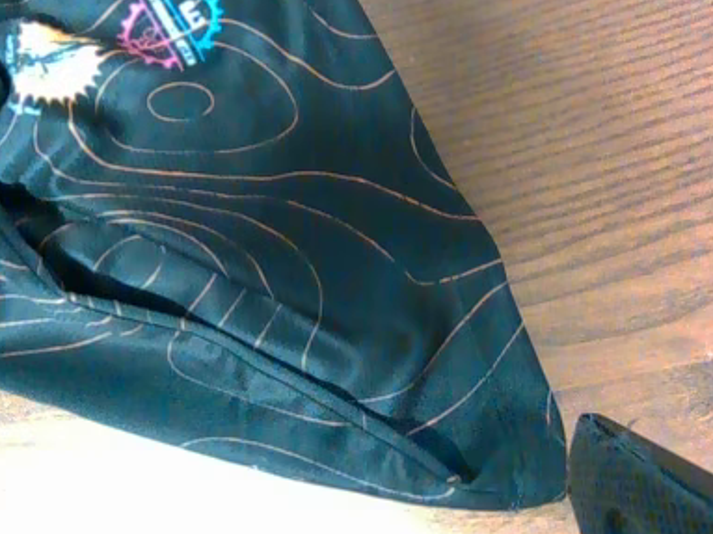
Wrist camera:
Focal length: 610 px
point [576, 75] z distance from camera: 24 centimeters.
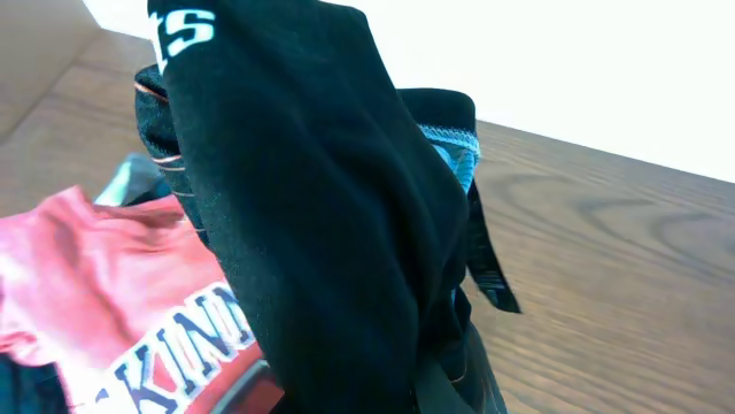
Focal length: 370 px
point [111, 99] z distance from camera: 50 centimeters.
